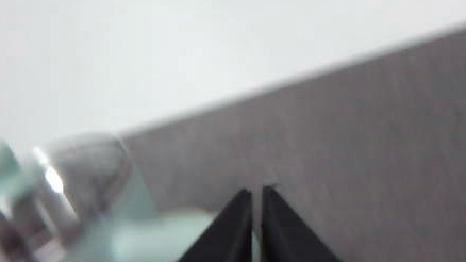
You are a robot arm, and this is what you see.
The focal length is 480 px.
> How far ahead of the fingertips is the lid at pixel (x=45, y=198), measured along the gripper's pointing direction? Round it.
approx. 0.17 metres
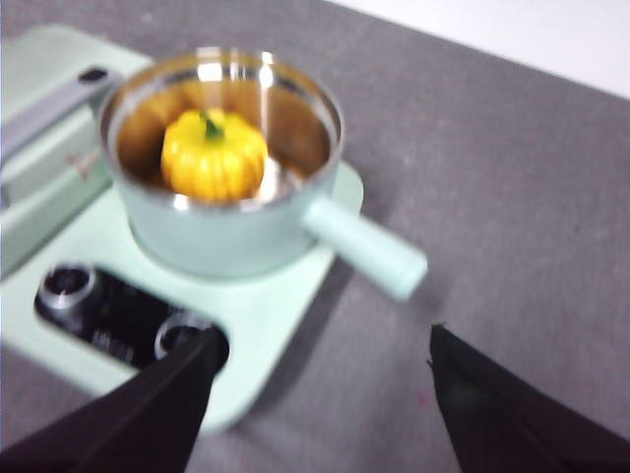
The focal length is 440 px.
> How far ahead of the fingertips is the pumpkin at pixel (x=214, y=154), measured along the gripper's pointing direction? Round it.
approx. 0.22 metres
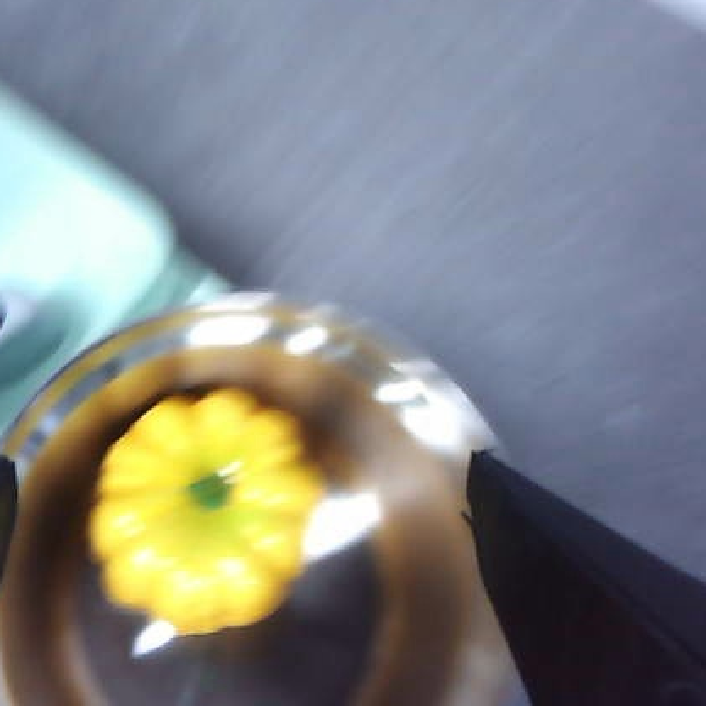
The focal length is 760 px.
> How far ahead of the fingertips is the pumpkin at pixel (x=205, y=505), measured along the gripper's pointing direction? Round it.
approx. 0.10 metres
